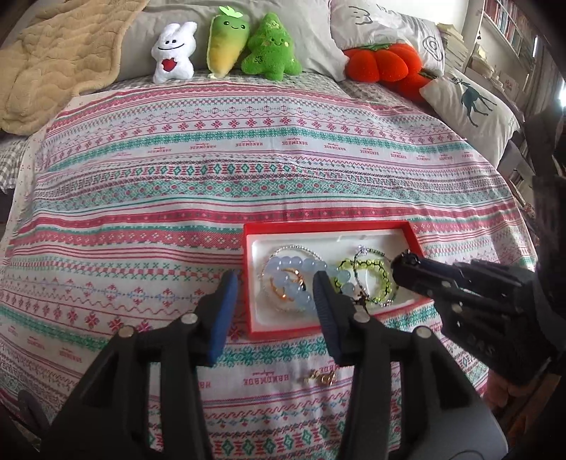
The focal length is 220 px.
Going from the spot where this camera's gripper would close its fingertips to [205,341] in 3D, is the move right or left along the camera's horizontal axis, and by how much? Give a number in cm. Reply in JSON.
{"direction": "left", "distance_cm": 2.4}

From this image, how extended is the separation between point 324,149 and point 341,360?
321 millimetres

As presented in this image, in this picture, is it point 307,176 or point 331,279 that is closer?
point 331,279

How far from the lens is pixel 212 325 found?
2.89 inches

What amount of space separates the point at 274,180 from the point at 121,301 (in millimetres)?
219

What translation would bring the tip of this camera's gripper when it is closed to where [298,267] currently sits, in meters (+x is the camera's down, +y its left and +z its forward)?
(0.002, -0.021, 0.050)

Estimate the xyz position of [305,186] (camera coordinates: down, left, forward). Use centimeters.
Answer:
(-4.6, -3.9, 26.5)

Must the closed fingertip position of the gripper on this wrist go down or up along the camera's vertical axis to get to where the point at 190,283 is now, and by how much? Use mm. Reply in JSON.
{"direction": "down", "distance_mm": 21}

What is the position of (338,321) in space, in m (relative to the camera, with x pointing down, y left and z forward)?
(0.037, -0.025, 0.075)

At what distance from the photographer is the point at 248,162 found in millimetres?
277

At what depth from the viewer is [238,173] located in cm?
26.4

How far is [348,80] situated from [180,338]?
854mm

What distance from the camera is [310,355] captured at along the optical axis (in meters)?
0.173

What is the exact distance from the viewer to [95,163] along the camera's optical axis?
0.256 meters

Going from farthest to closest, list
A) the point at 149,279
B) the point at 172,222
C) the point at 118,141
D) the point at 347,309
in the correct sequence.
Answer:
the point at 118,141
the point at 172,222
the point at 149,279
the point at 347,309

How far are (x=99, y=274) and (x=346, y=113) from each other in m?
0.470

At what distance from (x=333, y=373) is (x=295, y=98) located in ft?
1.388

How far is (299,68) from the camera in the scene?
1.613 ft

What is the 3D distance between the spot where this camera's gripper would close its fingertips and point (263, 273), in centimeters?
4.6

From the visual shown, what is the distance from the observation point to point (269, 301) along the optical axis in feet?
0.531

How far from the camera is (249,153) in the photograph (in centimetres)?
30.3

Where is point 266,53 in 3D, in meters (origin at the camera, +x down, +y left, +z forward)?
(-0.427, 0.019, 0.427)

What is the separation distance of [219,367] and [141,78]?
2.331ft

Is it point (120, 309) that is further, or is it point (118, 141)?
point (118, 141)

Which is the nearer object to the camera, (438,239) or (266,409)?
(266,409)

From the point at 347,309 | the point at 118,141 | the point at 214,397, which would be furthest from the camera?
the point at 118,141

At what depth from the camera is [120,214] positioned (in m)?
0.217
